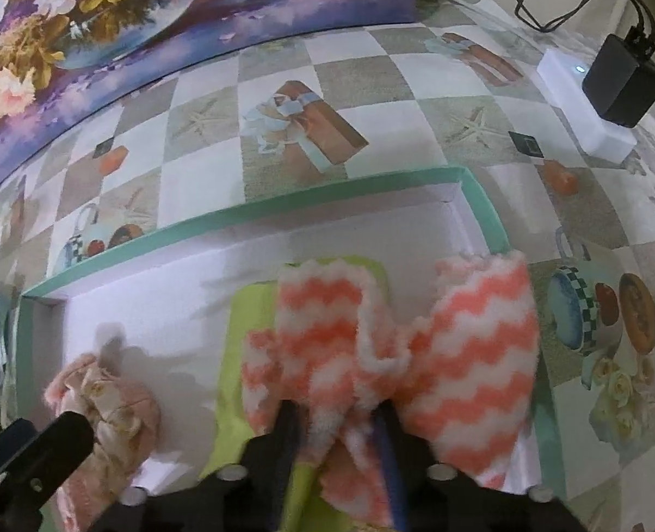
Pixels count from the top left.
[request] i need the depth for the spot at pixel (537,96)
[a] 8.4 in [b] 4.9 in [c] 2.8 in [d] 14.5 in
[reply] a
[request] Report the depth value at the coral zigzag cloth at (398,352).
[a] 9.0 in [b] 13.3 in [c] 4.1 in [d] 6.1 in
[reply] c
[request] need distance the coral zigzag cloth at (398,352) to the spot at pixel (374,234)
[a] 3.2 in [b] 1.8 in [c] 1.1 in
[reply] a
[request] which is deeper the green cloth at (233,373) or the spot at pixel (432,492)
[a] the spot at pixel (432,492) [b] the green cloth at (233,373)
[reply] b
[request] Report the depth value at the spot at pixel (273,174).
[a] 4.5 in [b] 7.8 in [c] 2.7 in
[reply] b
